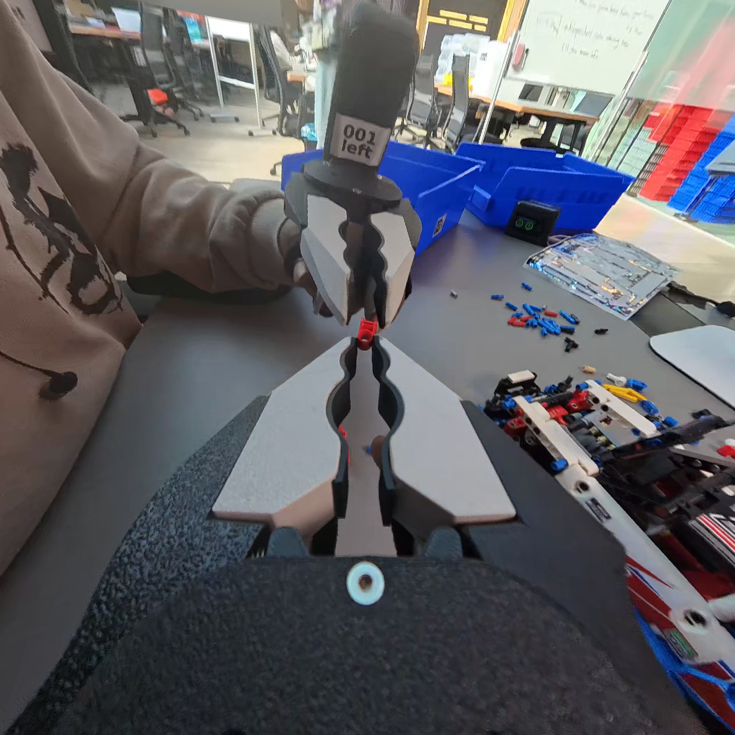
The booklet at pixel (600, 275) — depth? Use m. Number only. 0.457
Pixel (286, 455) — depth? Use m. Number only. 0.076
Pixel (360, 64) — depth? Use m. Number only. 0.182
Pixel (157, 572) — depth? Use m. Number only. 0.054
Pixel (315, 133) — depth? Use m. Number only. 2.277
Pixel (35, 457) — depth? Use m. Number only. 0.172
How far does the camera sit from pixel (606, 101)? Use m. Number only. 2.817
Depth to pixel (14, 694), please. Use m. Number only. 0.131
